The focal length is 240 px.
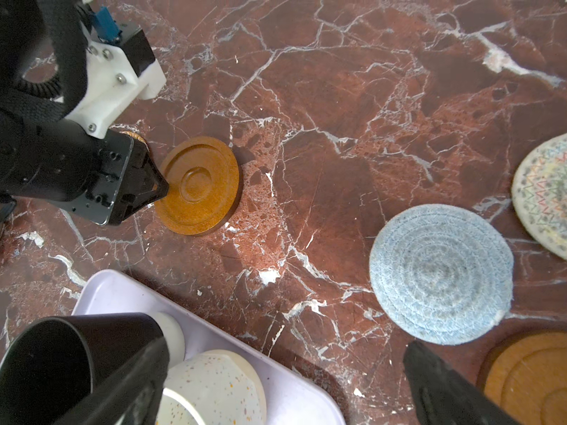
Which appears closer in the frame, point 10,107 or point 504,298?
point 10,107

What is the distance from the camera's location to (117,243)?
11.54 inches

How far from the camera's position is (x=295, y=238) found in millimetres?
240

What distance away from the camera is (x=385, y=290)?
0.675ft

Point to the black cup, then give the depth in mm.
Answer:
(43,360), 181 mm

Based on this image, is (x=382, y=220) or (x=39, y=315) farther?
(x=39, y=315)

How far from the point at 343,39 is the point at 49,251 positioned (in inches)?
17.67

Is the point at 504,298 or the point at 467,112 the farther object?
the point at 467,112

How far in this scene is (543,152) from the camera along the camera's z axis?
19.9 cm

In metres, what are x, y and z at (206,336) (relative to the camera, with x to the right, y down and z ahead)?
(-0.076, 0.116, 0.238)

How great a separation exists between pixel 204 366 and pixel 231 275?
86 mm

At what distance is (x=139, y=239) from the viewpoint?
0.286 meters

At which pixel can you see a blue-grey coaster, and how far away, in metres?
(441,274), 0.199 metres

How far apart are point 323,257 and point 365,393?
0.359 ft

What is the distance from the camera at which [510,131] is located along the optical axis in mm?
215

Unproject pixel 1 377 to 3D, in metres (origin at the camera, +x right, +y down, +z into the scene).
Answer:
(-0.196, 0.107, 0.164)

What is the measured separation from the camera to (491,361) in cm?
17.8

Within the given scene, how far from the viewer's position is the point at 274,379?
8.43 inches

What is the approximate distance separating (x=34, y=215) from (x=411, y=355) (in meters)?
0.474
